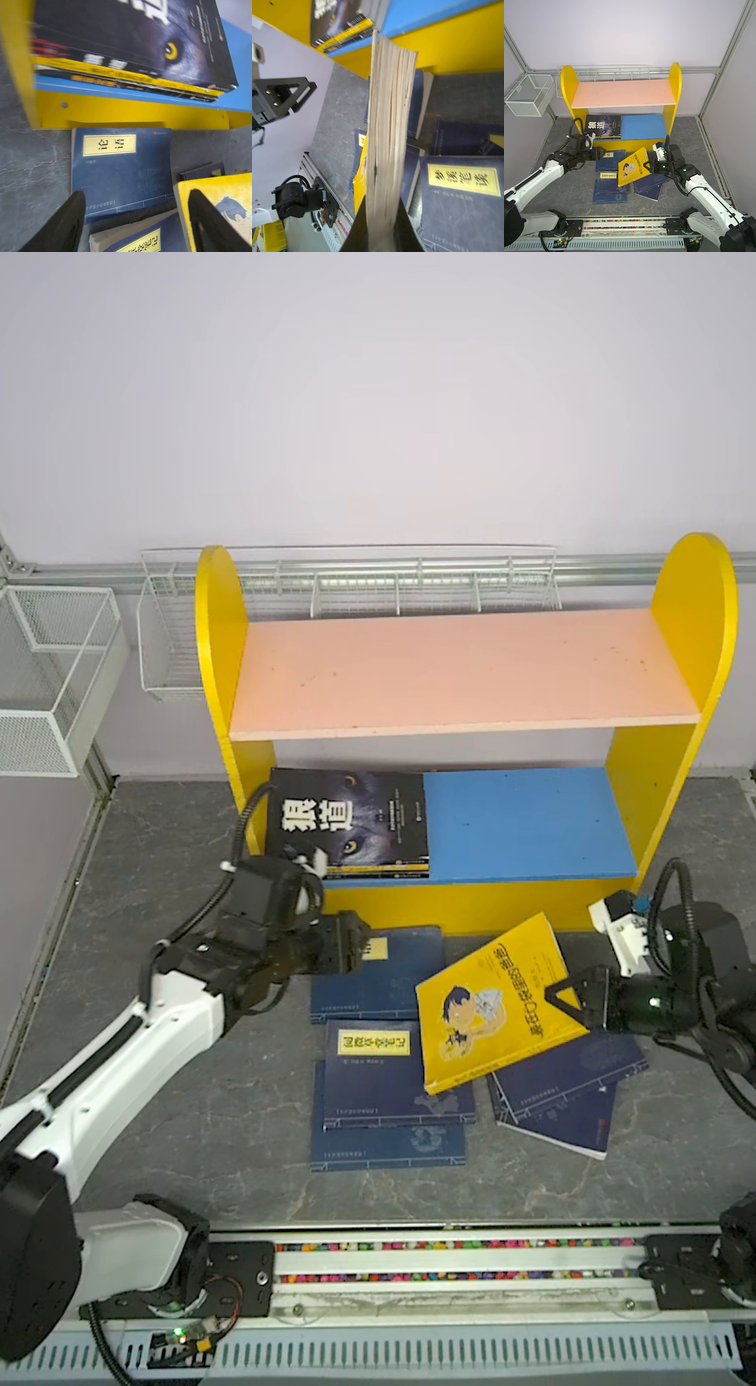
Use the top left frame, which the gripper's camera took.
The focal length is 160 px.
For the fingers to line up with the black book seen at x=124, y=24, the hand should shift 0.006 m to the left.
To be level with the black book seen at x=124, y=24, the gripper must still advance 0.078 m.
Measured in the wrist cam image, the black book seen at x=124, y=24's vertical distance from the end effector's aim line is 0.091 m up.
